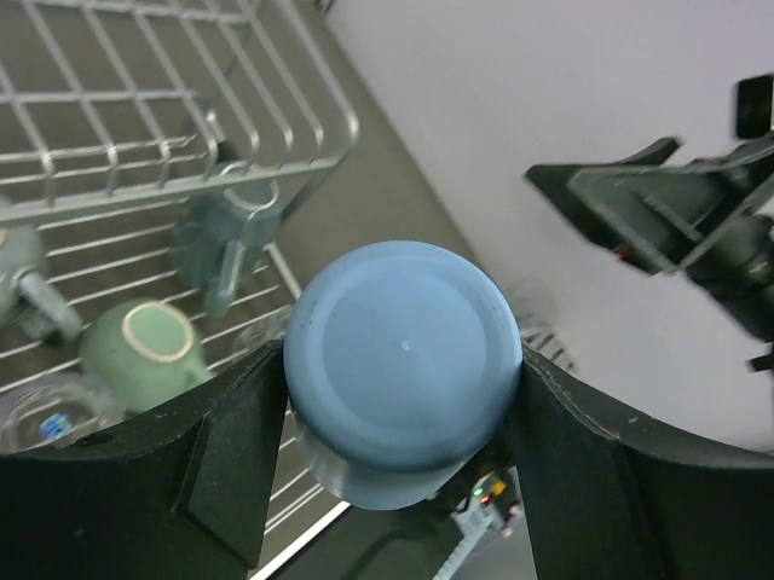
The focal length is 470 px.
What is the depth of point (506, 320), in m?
0.120
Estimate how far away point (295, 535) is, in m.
0.437
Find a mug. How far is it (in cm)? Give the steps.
Position in the image: (221, 235)
Endpoints: (184, 209), (260, 260)
Span in the image = sqrt((260 - 184)^2 + (260 - 209)^2) = 92 px
Physical span: about 7.5 cm
Distance = focal length * physical span / span in the image = 470 * 7.5 / 92 = 38.3 cm
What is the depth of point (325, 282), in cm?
12.0
